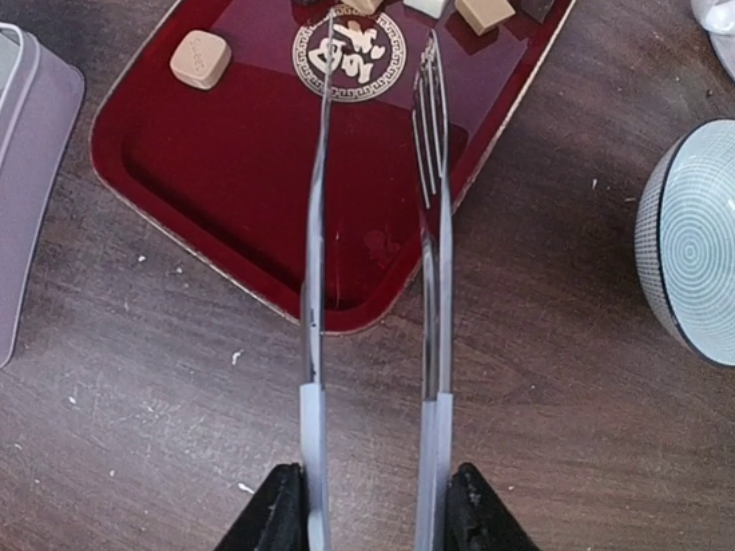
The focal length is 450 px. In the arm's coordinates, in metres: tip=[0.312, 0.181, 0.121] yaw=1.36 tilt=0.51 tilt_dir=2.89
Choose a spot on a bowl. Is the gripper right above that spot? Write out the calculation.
Bowl: pixel (712, 214)
Spot straight below the gripper: (368, 382)
Gap right in the picture ≈ 0.185 m
Gap up in the picture ≈ 0.075 m
Picture right, in the arm's axes = (cos(yaw), sin(yaw)) = (cos(1.36), sin(1.36)) = (0.209, 0.978)
Picture up, in the arm's axes = (-sin(yaw), cos(yaw)) = (-0.978, 0.209)
Move = gap right · picture right + gap up · picture up = 0.185 · (0.209, 0.978) + 0.075 · (-0.978, 0.209) = (-0.035, 0.197) m
Target = tip + move = (0.312, 0.181) + (-0.035, 0.197) = (0.277, 0.378) m
Distance to move = √((-0.035)² + 0.197²) = 0.200 m
Lined up (within 0.02 m)? 0.200 ≥ 0.02, so no
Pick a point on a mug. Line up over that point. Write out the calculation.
Mug: pixel (732, 14)
Spot straight below the gripper: (368, 382)
Gap right in the picture ≈ 0.221 m
Gap up in the picture ≈ 0.195 m
Picture right, in the arm's axes = (cos(yaw), sin(yaw)) = (cos(1.36), sin(1.36)) = (0.209, 0.978)
Picture up, in the arm's axes = (-sin(yaw), cos(yaw)) = (-0.978, 0.209)
Move = gap right · picture right + gap up · picture up = 0.221 · (0.209, 0.978) + 0.195 · (-0.978, 0.209) = (-0.145, 0.257) m
Target = tip + move = (0.312, 0.181) + (-0.145, 0.257) = (0.167, 0.438) m
Distance to move = √((-0.145)² + 0.257²) = 0.295 m
Lined up before the move (within 0.02 m)? 0.295 ≥ 0.02, so no
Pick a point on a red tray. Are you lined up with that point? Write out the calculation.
Red tray: pixel (214, 165)
Spot straight below the gripper: (368, 382)
Gap right in the picture ≈ -0.072 m
Gap up in the picture ≈ 0.102 m
Picture right, in the arm's axes = (cos(yaw), sin(yaw)) = (cos(1.36), sin(1.36)) = (0.209, 0.978)
Picture up, in the arm's axes = (-sin(yaw), cos(yaw)) = (-0.978, 0.209)
Move = gap right · picture right + gap up · picture up = -0.072 · (0.209, 0.978) + 0.102 · (-0.978, 0.209) = (-0.115, -0.049) m
Target = tip + move = (0.312, 0.181) + (-0.115, -0.049) = (0.197, 0.132) m
Distance to move = √((-0.115)² + (-0.049)²) = 0.125 m
Lined up (within 0.02 m)? 0.125 ≥ 0.02, so no
